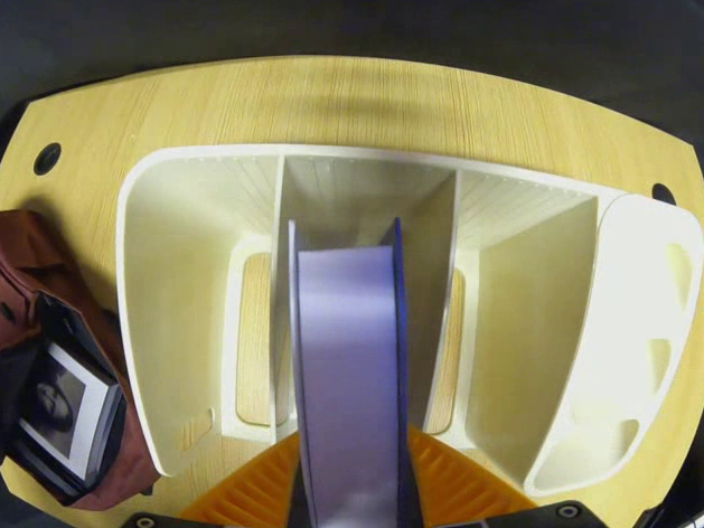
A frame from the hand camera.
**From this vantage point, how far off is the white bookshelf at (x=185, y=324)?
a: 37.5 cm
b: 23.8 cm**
b

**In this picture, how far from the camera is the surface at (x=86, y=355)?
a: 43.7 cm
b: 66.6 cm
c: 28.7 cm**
c

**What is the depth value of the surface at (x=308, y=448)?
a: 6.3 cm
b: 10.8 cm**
b

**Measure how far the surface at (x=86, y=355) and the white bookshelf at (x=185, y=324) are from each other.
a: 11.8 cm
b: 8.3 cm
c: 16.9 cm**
c

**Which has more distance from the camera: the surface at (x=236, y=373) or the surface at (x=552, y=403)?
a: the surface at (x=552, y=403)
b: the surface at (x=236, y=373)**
b

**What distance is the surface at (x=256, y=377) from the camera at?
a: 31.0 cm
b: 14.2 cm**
a

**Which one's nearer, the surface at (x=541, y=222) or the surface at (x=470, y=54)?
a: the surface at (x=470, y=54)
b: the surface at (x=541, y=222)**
b

